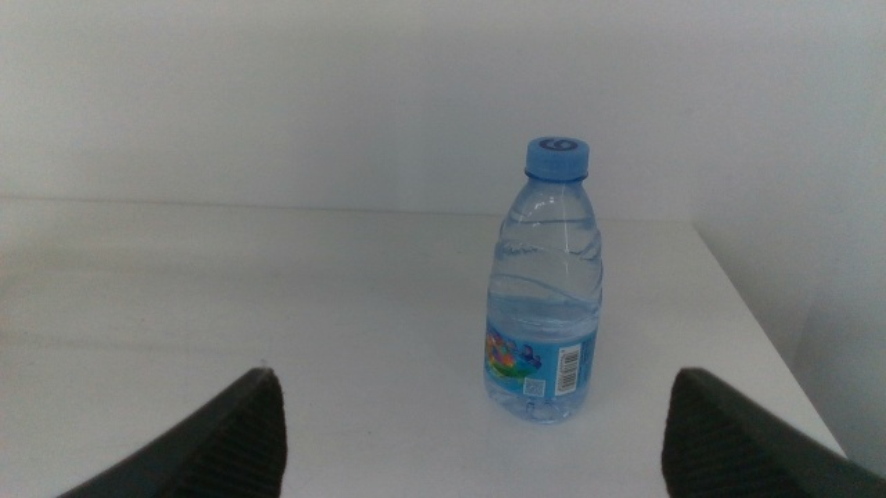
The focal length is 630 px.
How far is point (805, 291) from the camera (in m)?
0.664
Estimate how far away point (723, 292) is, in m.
0.530
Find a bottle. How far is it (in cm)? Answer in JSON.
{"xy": [547, 291], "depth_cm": 34.2}
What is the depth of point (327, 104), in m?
0.608
